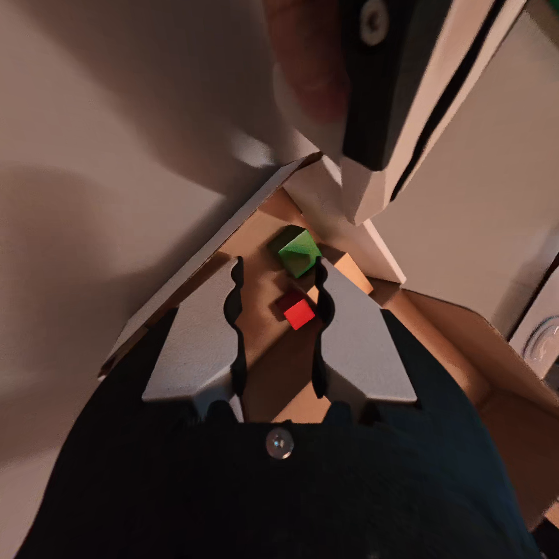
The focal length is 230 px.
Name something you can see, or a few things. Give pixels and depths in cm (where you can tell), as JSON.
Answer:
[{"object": "green cube", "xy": [298, 250], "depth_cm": 15.7}, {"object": "wall", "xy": [383, 250], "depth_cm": 14.5}, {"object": "wood cube", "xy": [352, 272]}]

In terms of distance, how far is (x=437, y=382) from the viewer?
0.066 m

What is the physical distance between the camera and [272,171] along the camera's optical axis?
16.3 cm

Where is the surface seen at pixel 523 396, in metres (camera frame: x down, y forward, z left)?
(0.084, 0.169, -0.175)

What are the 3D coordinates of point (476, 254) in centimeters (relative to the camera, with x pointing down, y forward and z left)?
(-2.8, 26.0, -21.8)

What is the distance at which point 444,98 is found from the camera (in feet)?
0.261

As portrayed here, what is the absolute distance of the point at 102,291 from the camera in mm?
150

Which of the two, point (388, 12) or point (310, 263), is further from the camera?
point (310, 263)

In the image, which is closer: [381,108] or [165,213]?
[381,108]

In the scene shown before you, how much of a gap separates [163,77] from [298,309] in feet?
0.532

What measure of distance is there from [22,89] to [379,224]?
0.235 m

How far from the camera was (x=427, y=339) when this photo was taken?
182 mm

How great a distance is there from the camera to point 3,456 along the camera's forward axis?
160 millimetres

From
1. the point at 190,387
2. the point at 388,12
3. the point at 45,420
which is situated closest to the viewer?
the point at 388,12

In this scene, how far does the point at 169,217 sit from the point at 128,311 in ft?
0.230

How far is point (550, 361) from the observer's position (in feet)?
1.277

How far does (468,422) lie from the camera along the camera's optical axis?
5.7cm

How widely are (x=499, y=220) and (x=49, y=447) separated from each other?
453 millimetres
